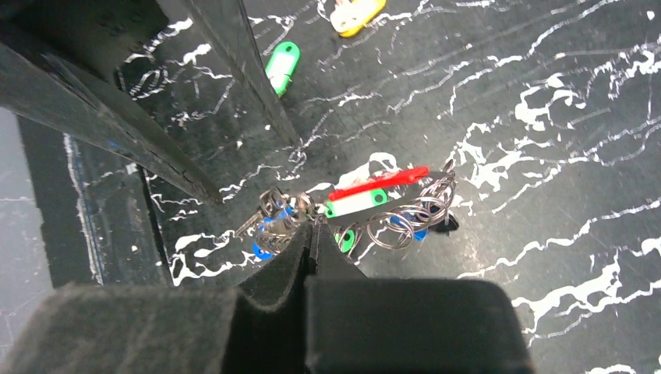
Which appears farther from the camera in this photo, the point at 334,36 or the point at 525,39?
the point at 334,36

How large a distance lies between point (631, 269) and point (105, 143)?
30.4cm

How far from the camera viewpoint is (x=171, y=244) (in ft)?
0.98

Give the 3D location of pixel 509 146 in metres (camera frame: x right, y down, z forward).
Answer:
(0.130, -0.032, 0.244)

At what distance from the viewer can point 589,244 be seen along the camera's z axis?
0.23 meters

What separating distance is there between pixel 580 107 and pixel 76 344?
0.970 ft

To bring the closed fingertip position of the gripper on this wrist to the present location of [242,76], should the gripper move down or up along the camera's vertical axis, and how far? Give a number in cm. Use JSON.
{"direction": "up", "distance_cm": 5.8}

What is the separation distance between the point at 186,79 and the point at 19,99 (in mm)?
231

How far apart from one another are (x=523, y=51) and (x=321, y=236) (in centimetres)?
22.6

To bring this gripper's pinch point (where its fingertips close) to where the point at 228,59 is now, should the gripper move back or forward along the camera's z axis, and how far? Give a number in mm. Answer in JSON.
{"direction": "back", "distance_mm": 35}

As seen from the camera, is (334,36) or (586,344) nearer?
(586,344)

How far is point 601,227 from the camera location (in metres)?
0.23

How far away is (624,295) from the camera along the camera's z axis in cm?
22.2

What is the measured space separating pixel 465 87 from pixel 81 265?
0.37 metres

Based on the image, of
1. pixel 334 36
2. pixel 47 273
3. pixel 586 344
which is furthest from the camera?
pixel 47 273

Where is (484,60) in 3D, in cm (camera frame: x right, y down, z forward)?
(11.5, -9.8, 25.3)

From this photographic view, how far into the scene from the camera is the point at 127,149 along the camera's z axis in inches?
4.49

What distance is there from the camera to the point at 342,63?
0.907 feet

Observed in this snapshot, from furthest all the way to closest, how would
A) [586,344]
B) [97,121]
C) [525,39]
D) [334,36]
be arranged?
[334,36] → [525,39] → [586,344] → [97,121]

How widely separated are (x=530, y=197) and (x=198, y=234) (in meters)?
0.27

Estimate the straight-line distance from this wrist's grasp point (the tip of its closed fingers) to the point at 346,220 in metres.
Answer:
0.11

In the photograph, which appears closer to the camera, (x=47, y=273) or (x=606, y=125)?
(x=606, y=125)

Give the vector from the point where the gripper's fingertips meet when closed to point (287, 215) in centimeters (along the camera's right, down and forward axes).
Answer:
(-2.7, 0.2, 12.3)

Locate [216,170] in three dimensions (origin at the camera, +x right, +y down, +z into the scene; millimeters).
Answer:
(-100, -18, 294)

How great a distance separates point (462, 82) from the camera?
255 mm

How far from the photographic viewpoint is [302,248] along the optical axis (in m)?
0.11

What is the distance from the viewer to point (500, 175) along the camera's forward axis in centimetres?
24.4
